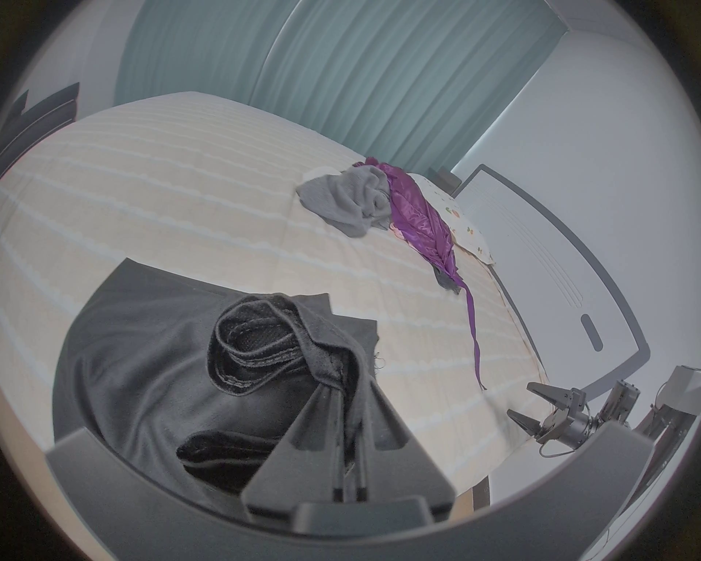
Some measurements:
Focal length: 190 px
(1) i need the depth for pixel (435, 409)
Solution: Approx. 21.9 cm
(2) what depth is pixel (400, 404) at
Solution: Approx. 20.2 cm
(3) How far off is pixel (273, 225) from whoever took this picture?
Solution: Approx. 28.0 cm
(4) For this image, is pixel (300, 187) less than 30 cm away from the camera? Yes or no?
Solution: No
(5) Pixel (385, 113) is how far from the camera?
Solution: Approx. 107.8 cm
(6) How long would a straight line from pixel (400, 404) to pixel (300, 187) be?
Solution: Approx. 41.2 cm
